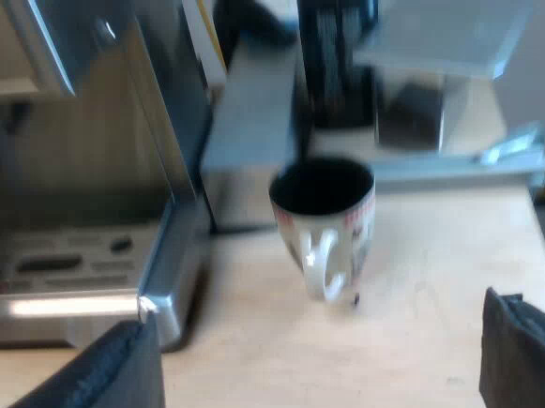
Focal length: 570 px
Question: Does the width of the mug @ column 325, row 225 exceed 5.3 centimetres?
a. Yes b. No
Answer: a

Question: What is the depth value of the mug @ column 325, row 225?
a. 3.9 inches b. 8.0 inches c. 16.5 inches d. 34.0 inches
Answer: c

